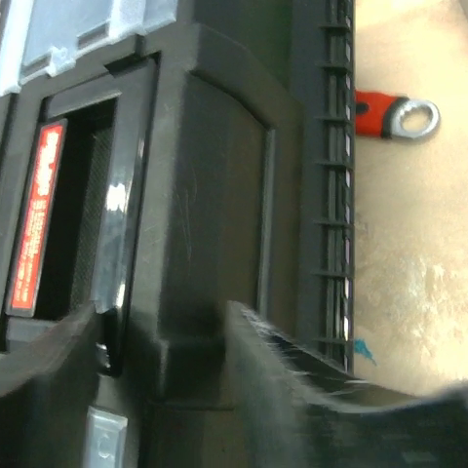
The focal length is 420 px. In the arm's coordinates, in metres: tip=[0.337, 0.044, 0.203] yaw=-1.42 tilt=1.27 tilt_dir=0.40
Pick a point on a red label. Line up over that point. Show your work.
Red label: pixel (28, 267)
Going straight down, the gripper lands at: (167, 314)
Gap right in the image ≈ -0.070 m
Gap up in the image ≈ 0.028 m
Image right, in the arm's axes = (cos(yaw), sin(yaw)) = (cos(-1.42), sin(-1.42)) = (0.150, -0.989)
Image up, in the arm's axes = (-sin(yaw), cos(yaw)) = (0.989, 0.150)
Move = gap right · image right + gap up · image up = -0.070 · (0.150, -0.989) + 0.028 · (0.989, 0.150) = (0.017, 0.073) m
Target = tip + move = (0.337, 0.044) + (0.017, 0.073) = (0.354, 0.117) m
Length of the move = √(0.017² + 0.073²) = 0.075 m
Lined up already (within 0.02 m)? 0.075 ≥ 0.02, so no
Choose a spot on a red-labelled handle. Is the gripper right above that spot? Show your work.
Red-labelled handle: pixel (375, 106)
Going straight down, the gripper lands at: (167, 314)
Gap right in the image ≈ 0.056 m
Gap up in the image ≈ 0.175 m
Image right, in the arm's axes = (cos(yaw), sin(yaw)) = (cos(-1.42), sin(-1.42)) = (0.150, -0.989)
Image up, in the arm's axes = (-sin(yaw), cos(yaw)) = (0.989, 0.150)
Move = gap right · image right + gap up · image up = 0.056 · (0.150, -0.989) + 0.175 · (0.989, 0.150) = (0.181, -0.029) m
Target = tip + move = (0.337, 0.044) + (0.181, -0.029) = (0.518, 0.015) m
Length of the move = √(0.181² + (-0.029)²) = 0.183 m
Lined up (within 0.02 m)? 0.183 ≥ 0.02, so no
